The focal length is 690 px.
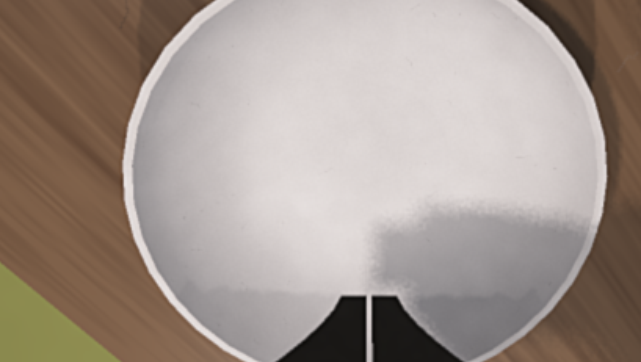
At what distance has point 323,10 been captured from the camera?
240mm

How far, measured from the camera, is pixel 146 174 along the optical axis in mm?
249

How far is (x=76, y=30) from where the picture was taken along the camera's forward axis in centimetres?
26.6

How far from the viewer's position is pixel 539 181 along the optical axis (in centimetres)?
25.9

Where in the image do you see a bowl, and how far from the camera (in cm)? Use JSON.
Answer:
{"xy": [364, 157], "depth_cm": 27.6}

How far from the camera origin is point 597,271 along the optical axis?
0.976ft

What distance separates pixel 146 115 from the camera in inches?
9.22

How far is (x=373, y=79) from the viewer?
0.263 metres
